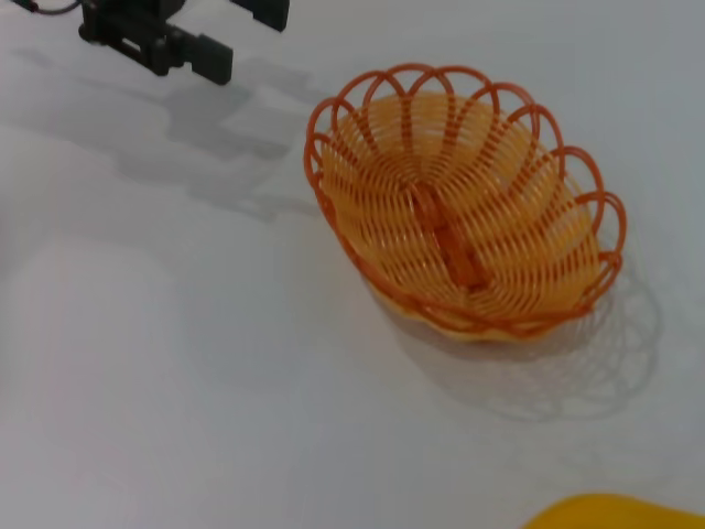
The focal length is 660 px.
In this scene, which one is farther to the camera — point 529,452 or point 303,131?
point 303,131

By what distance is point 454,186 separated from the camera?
13.92 inches

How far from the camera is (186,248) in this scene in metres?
0.345

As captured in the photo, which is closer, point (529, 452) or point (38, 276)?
point (529, 452)

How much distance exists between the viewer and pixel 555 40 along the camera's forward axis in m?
0.451

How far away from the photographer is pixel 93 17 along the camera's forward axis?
31.2 cm

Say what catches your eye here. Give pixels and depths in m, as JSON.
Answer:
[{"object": "basket", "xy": [463, 198], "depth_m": 0.348}, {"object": "banana", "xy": [617, 513], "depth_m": 0.221}]

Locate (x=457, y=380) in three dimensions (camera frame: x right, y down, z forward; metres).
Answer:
(0.042, 0.049, 0.282)

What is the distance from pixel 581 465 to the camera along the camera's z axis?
25.5 cm

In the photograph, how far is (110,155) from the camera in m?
0.400

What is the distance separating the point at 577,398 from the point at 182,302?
0.604ft

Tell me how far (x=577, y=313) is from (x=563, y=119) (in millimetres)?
179

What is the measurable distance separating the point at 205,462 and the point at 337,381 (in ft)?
0.204

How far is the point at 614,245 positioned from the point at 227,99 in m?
0.253

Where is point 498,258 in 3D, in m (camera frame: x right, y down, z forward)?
(0.066, -0.003, 0.318)

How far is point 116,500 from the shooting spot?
0.258 meters

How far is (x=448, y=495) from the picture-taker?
25.0cm

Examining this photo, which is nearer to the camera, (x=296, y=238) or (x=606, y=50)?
(x=296, y=238)
